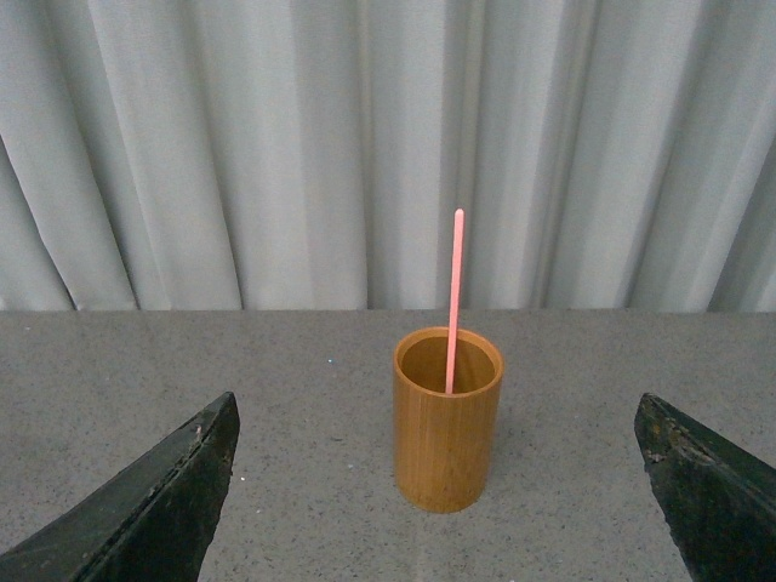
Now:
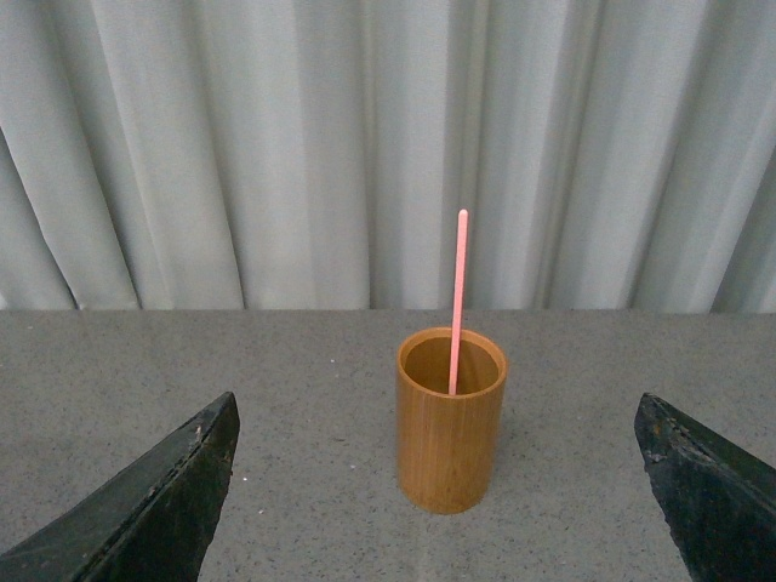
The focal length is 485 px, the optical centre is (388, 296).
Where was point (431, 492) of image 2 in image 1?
[428, 491]
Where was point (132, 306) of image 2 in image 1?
[130, 306]
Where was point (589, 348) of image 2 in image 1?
[586, 347]
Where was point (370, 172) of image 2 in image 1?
[367, 173]
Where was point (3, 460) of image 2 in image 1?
[1, 460]
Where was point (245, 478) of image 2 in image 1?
[243, 478]
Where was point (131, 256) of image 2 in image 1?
[129, 257]
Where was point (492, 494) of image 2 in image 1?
[489, 492]
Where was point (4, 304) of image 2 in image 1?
[2, 306]
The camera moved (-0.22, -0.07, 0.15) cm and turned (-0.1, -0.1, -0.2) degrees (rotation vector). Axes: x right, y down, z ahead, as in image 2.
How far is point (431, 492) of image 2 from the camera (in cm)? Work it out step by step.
Same point in image 1: (428, 491)
Lens distortion: small
With the camera's turn undone = (428, 491) rotated by (0.1, 0.1, 0.2) degrees = (428, 490)
Shift in x = 428 - 431 = -3 px, too small to triangulate
Estimated depth ~ 37.8 cm
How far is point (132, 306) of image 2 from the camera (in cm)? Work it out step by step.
Same point in image 1: (130, 306)
Lens distortion: small
With the camera's turn undone = (130, 306) rotated by (0.1, 0.1, 0.2) degrees = (131, 304)
Shift in y = 304 - 306 = -2 px, too small to triangulate
Estimated depth ~ 65.9 cm
